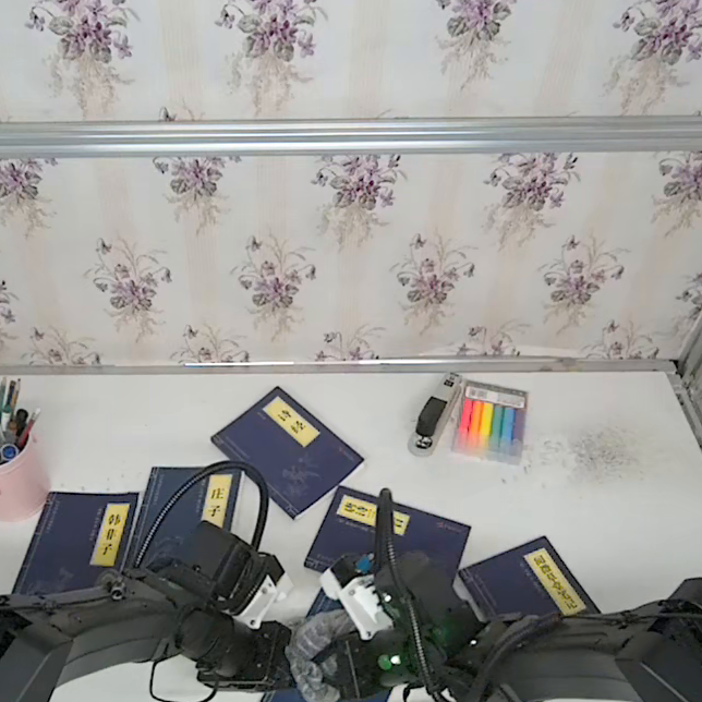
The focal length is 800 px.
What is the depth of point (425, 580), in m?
0.740
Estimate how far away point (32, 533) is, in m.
1.036
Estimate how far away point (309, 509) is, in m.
1.059
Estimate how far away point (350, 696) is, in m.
0.813
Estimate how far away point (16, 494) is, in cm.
100.4
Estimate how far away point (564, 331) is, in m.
1.260
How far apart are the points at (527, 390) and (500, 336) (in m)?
0.112
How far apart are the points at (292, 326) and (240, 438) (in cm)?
21.5
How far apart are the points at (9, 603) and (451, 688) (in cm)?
41.2
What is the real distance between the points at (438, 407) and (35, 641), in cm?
75.2
